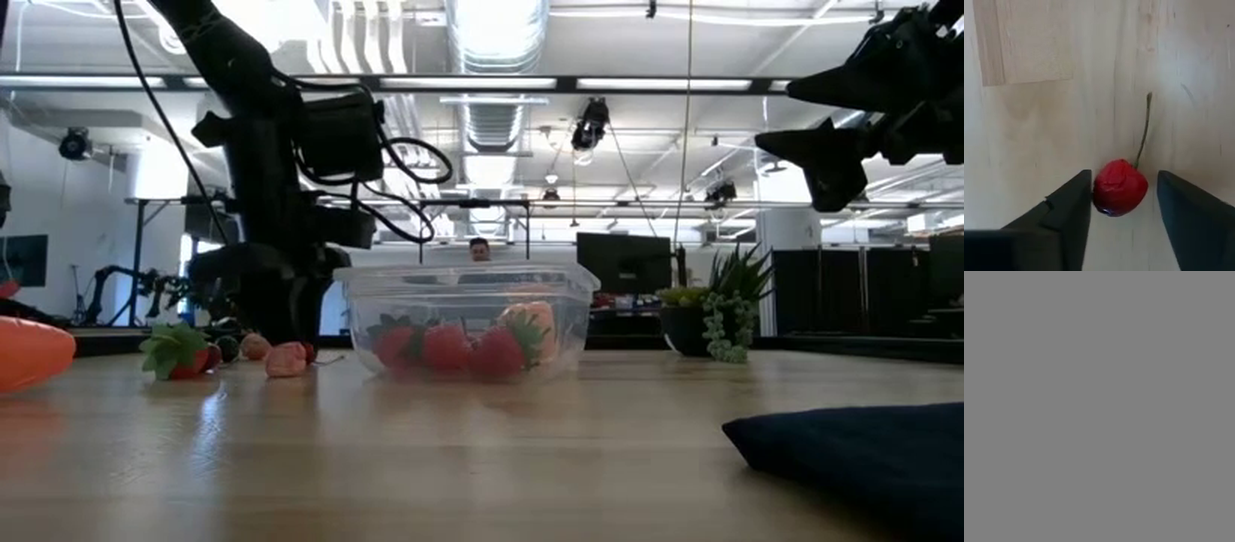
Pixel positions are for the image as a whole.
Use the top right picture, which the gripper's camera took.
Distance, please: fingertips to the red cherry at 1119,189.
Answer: Approximately 0.4 in.
